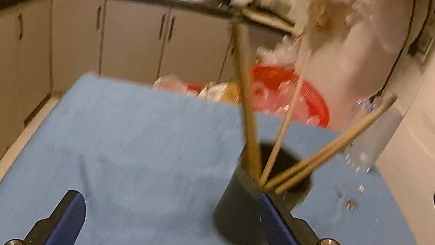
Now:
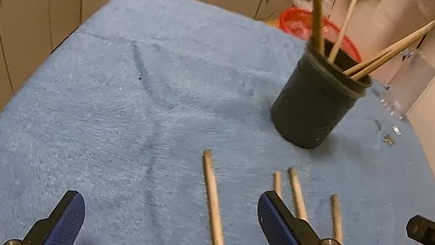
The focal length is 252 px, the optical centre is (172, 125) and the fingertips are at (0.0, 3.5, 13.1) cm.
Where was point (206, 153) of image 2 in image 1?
out of view
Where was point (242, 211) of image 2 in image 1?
out of view
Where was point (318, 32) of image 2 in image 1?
[250, 146]
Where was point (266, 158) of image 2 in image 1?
out of view
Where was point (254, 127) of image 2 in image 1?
[194, 237]
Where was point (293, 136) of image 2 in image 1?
[234, 240]
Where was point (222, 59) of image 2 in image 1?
[168, 162]
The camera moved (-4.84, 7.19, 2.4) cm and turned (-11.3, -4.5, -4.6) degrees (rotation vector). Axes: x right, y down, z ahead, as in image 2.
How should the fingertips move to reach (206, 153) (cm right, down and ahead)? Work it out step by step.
In image 1: out of view, so can't triangulate
Depth by eye ≈ 21.2 cm
Right of the camera = (x - centre x) · depth / focal length = (206 - 172) · 21.2 / 252 = 2.9 cm
Down from the camera = (y - centre y) · depth / focal length = (153 - 125) · 21.2 / 252 = 2.4 cm
From the fingertips = (right, down, depth) - fingertips = (2.9, 2.4, 21.2) - (0.0, 3.5, 13.1) = (2.9, -1.1, 8.1) cm
Is that point where the fingertips would close? no
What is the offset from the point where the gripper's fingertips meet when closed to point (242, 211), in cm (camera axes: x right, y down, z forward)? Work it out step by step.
In image 1: out of view, so can't triangulate
Depth by eye ≈ 18.6 cm
Right of the camera ≈ 5.6 cm
Down from the camera ≈ 6.8 cm
From the fingertips = (right, down, depth) - fingertips = (5.6, 6.8, 18.6) - (0.0, 3.5, 13.1) = (5.6, 3.3, 5.5) cm
Is that point where the fingertips would close? no
